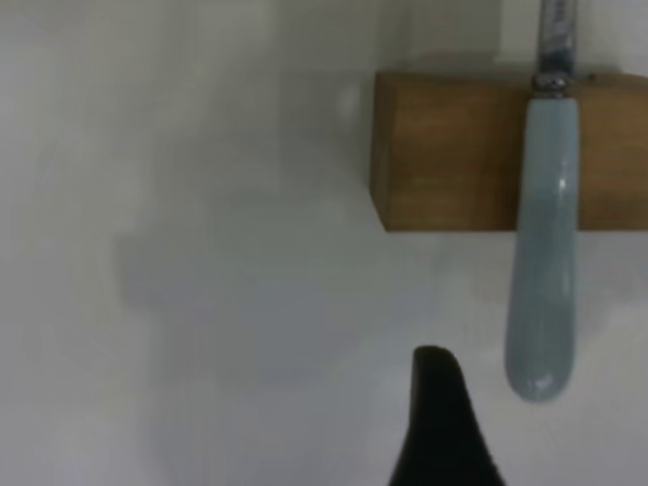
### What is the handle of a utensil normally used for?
Holding the utensil

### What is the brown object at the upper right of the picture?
It is a block of wood.

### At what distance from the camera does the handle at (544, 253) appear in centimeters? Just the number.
13.0

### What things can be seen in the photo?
There is a wooden block, a utensil with a pale blue-grey handle, a dark gripper finger and a pale surface.

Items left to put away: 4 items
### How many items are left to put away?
There are 4 items left to put away.

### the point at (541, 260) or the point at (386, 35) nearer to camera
point at (541, 260)

